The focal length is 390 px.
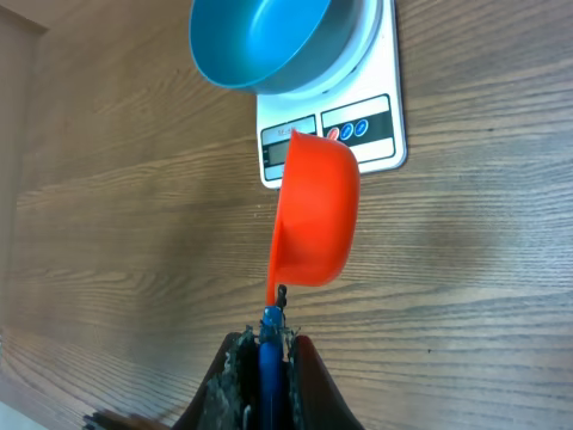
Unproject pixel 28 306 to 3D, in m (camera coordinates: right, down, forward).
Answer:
(-0.504, 0.178, 0.743)

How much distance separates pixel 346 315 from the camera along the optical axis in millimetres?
352

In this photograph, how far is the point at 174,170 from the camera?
52.6cm

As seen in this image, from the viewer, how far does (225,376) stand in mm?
69

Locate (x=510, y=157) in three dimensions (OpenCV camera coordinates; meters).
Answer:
(0.167, -0.043, 0.290)

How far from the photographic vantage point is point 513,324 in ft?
0.905

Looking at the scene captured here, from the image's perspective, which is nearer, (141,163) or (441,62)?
(441,62)

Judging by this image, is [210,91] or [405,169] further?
[210,91]

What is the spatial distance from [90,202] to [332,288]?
481mm

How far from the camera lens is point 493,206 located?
0.293 meters

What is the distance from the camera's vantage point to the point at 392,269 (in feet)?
1.091

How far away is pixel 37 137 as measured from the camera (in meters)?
0.821

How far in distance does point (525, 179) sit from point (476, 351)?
5.16 inches

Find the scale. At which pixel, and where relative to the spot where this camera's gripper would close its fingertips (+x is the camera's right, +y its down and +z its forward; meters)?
(362, 114), offset (0.069, -0.124, 0.249)

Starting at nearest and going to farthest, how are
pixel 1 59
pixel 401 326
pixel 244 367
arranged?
pixel 244 367
pixel 401 326
pixel 1 59

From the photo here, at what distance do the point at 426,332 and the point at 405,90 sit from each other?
20.8cm

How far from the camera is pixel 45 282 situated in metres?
0.711

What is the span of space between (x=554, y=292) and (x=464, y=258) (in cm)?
6.0
